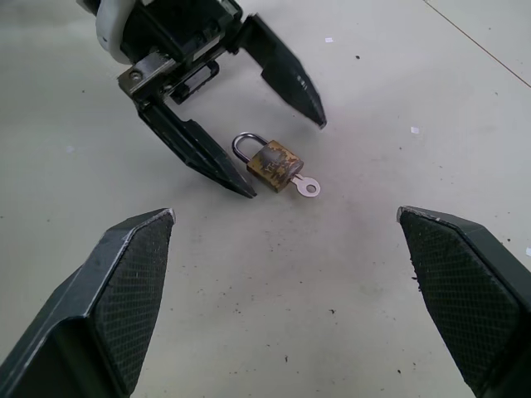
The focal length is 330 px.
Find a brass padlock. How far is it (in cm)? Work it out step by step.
Position in the image: (275, 166)
Opposite edges: (236, 136), (316, 196)
Size in pixels = √((316 − 236)² + (196 − 136)²) = 100 px
True size ≈ 6.1 cm
Distance = focal length × true size ÷ size in pixels = 330 × 6.1 ÷ 100 = 20.1 cm
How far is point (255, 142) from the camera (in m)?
0.201
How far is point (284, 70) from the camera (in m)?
0.185
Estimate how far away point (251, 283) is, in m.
0.161
